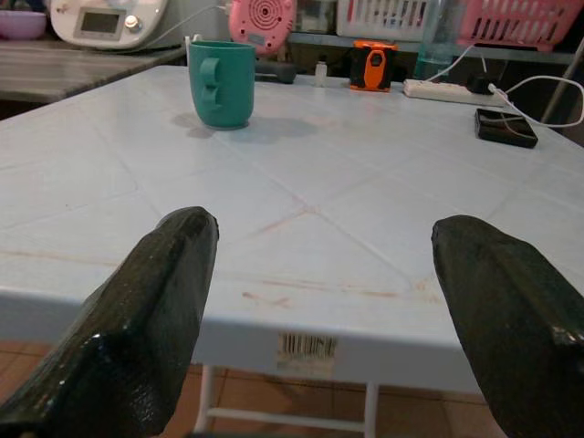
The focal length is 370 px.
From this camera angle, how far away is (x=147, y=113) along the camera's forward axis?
0.508 meters

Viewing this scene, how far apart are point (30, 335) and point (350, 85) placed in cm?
68.3

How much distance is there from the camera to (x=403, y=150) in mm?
445

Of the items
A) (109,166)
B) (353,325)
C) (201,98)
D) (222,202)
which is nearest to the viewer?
(353,325)

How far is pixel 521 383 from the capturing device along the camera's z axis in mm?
64

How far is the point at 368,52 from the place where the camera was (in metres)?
0.708

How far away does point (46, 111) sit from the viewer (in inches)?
19.33

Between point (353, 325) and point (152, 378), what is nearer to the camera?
point (152, 378)

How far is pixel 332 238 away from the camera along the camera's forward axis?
268mm

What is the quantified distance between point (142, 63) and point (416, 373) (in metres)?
0.882

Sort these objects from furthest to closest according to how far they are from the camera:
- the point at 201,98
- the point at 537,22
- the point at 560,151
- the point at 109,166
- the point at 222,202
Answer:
the point at 537,22 → the point at 560,151 → the point at 201,98 → the point at 109,166 → the point at 222,202

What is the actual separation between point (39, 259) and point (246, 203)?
147 mm

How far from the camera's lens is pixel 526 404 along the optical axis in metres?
0.063

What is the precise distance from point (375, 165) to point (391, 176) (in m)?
0.028

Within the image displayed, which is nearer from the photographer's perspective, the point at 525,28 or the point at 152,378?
the point at 152,378

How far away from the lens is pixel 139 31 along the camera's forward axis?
2.950ft

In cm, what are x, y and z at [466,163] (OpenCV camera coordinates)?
(20.4, -5.7, 42.3)

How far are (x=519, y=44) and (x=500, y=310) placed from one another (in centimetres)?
93.8

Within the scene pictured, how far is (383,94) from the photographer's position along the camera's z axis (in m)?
0.727

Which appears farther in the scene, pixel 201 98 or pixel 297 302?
pixel 201 98

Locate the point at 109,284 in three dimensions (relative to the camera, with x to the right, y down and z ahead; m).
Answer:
(-0.032, 0.013, 0.064)

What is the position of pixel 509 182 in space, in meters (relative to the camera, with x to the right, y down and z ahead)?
(0.231, -0.032, 0.384)

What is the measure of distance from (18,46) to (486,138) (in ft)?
3.679
